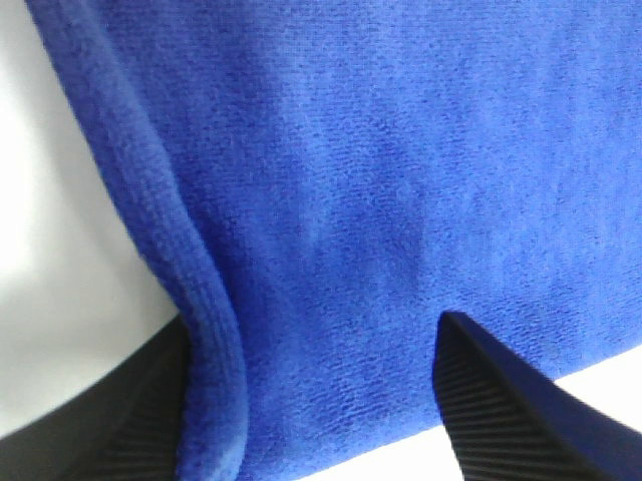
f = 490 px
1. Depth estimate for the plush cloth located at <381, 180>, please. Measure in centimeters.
13.7 centimeters, roughly.
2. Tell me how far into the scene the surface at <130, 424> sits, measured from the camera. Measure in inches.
It's 3.0 inches away.
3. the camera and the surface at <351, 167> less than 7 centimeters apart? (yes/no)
no
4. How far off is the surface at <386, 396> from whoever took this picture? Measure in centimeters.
Its depth is about 15.0 centimeters.
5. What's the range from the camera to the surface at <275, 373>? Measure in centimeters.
The surface at <275, 373> sits about 13.1 centimeters away.
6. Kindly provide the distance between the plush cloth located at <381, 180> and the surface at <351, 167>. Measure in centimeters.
It's about 1.0 centimeters.
